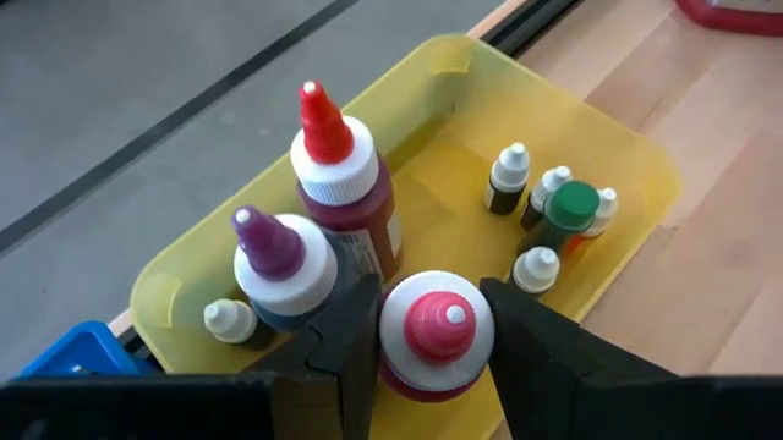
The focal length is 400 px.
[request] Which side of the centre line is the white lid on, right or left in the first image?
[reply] left
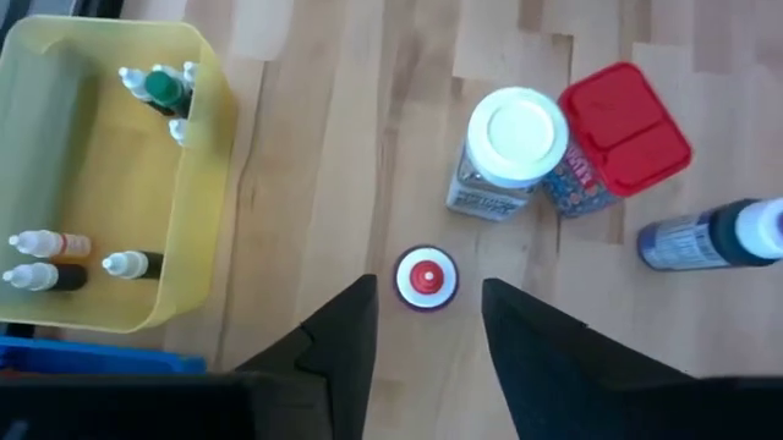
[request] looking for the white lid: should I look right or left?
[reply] right
